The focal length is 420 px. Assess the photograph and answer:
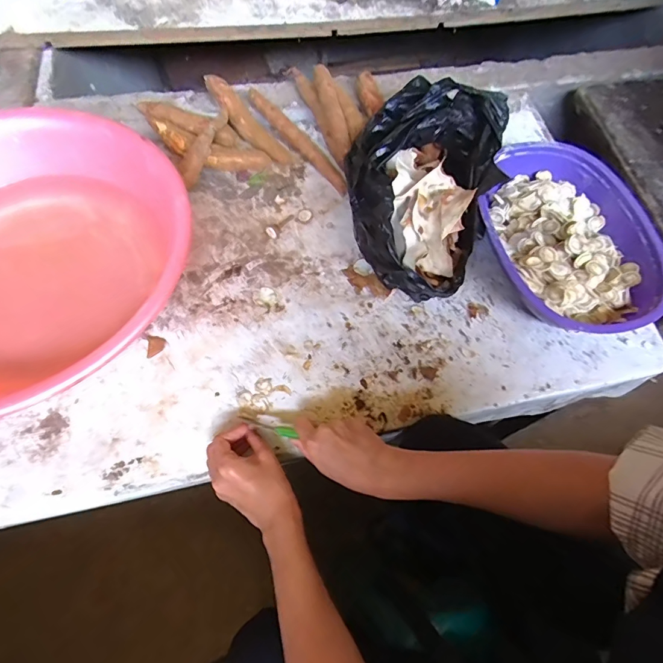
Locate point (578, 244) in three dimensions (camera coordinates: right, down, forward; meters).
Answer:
(0.313, -0.110, 0.528)

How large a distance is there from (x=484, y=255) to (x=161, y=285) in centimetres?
43.8

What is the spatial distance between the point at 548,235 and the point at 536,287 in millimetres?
80

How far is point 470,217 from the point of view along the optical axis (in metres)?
0.567

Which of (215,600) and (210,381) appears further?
(215,600)

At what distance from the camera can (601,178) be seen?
597 mm

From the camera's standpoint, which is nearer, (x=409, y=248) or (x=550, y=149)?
(x=409, y=248)

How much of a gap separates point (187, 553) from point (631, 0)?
1.603m

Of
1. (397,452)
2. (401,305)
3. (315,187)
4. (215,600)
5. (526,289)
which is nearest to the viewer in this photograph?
(397,452)

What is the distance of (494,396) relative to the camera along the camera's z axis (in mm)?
531

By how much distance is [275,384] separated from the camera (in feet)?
1.723

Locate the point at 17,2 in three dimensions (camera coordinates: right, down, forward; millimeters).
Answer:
(-540, -566, 716)

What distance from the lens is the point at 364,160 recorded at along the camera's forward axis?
55.9 centimetres

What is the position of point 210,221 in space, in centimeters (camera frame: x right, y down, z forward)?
(-18.3, -16.6, 63.0)

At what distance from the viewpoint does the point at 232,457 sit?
436 mm

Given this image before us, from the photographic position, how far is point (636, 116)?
2.328ft

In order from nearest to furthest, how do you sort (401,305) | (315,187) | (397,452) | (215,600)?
1. (397,452)
2. (401,305)
3. (315,187)
4. (215,600)

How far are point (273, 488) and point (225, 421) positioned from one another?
0.117 m

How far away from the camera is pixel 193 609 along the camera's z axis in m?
0.977

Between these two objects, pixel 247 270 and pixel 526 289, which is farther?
pixel 247 270

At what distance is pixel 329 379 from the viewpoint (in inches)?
20.95

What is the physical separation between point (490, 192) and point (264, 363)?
417mm

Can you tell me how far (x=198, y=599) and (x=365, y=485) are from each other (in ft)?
2.695
